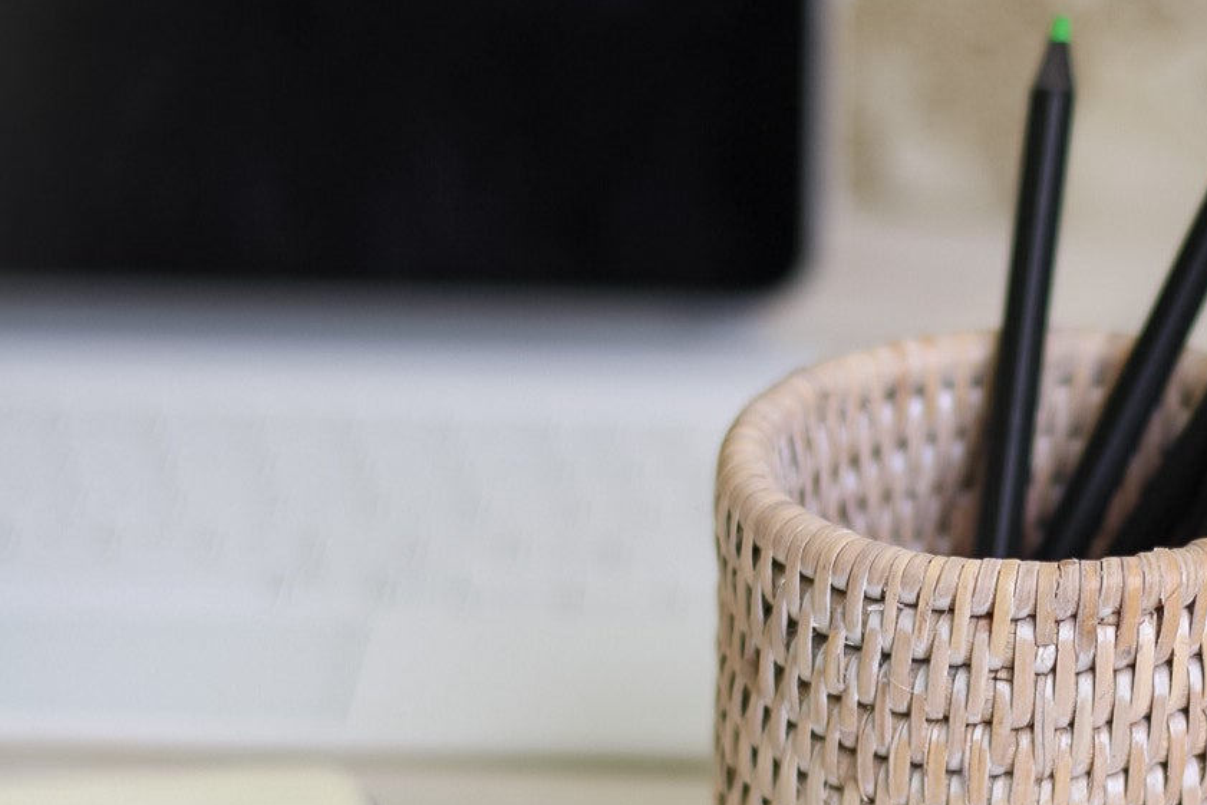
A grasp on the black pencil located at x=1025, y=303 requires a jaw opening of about 0.6 centimetres.
